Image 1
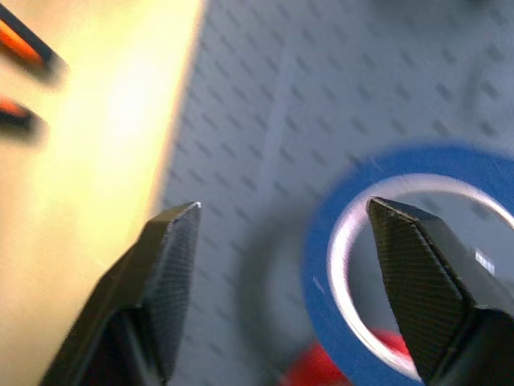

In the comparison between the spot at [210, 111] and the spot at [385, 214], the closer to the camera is the spot at [385, 214].
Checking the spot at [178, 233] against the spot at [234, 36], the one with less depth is the spot at [178, 233].
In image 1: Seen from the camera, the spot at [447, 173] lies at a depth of 13.2 cm.
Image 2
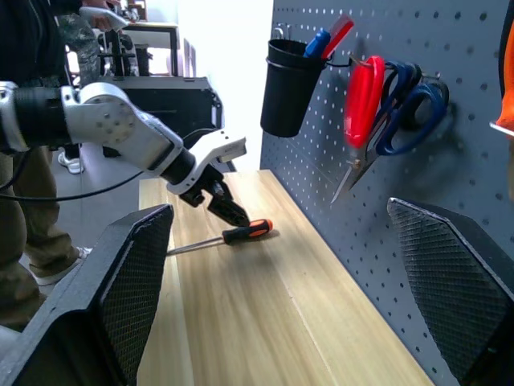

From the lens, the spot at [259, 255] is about 48.2 cm away.
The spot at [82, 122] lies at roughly 31.4 cm from the camera.
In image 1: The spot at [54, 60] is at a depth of 20.0 cm.
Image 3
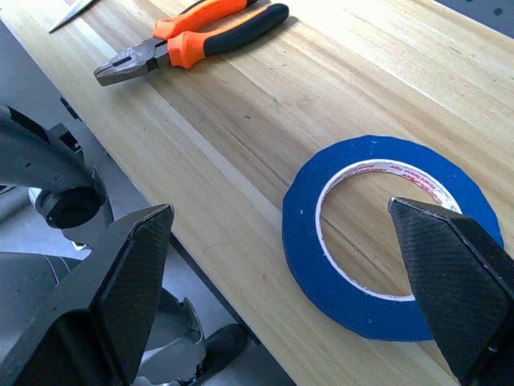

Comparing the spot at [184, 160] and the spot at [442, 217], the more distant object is the spot at [184, 160].
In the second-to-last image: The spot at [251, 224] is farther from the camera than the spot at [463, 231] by 43.9 cm.
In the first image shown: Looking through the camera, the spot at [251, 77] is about 27.2 cm away.
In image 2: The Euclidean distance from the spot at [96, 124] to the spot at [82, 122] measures 1.3 cm.
